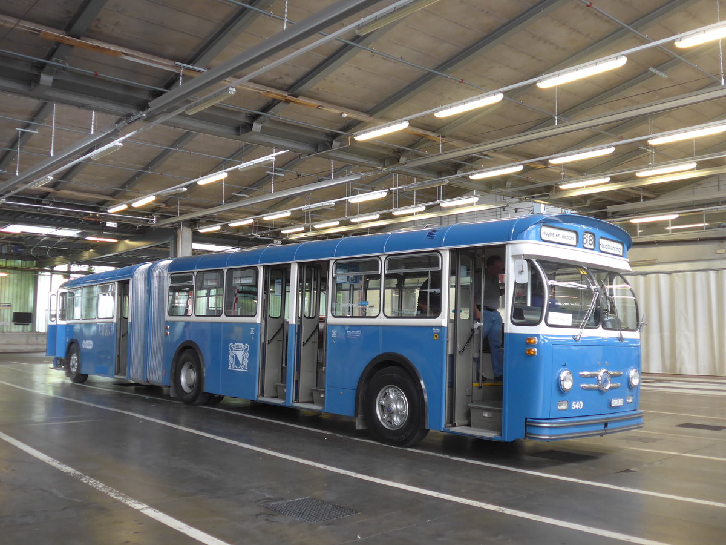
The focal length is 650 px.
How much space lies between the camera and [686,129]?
13.2 meters

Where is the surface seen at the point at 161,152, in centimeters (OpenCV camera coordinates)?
(-587, -349, 1898)

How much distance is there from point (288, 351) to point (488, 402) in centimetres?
373

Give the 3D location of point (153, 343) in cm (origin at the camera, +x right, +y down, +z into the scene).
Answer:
(-459, 156, 1425)

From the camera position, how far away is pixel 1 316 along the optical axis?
43781 mm

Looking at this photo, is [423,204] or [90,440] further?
[423,204]

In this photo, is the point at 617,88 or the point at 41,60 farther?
the point at 617,88

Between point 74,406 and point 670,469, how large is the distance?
1046cm

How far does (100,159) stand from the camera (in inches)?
771

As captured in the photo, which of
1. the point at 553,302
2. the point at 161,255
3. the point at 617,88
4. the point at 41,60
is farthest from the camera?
the point at 161,255

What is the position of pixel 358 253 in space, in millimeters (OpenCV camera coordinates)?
(-68, -284, 9695)

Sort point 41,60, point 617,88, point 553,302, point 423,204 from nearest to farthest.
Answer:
point 553,302 < point 41,60 < point 617,88 < point 423,204

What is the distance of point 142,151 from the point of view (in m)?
18.8

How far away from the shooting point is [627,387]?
8.39 meters

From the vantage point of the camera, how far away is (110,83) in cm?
1354

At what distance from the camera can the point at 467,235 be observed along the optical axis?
830 cm

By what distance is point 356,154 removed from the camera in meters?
18.7

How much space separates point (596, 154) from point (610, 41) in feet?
8.29

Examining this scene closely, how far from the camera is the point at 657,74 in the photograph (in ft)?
49.2

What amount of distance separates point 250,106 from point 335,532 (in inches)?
482

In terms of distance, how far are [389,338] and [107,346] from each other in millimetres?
9784

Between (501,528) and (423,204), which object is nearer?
(501,528)

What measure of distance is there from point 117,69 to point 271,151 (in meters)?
6.57
